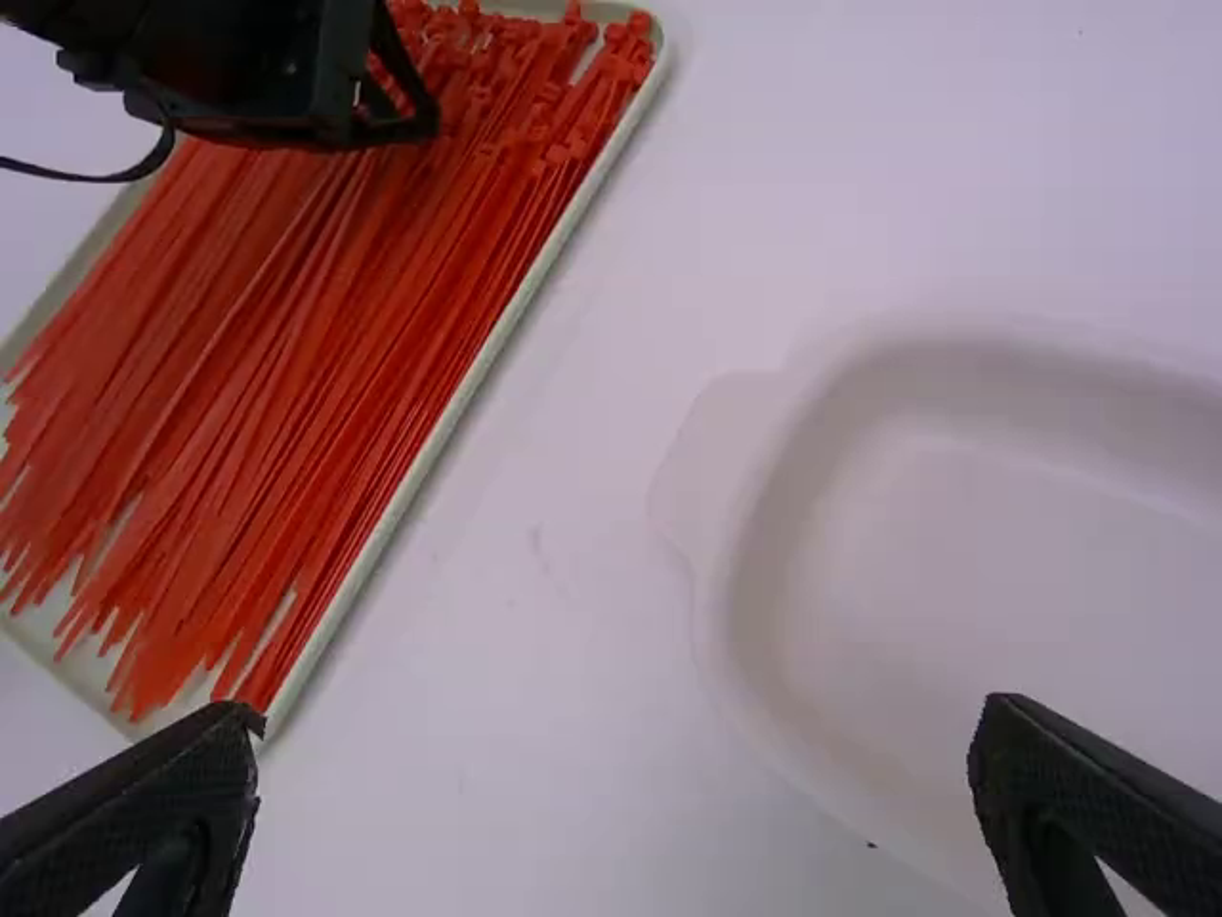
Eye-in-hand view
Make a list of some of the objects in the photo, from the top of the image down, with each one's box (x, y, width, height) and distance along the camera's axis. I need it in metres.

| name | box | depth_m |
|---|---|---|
| white plastic tray | [0, 0, 672, 739] | 0.301 |
| white plastic tray | [651, 323, 571, 590] | 0.237 |

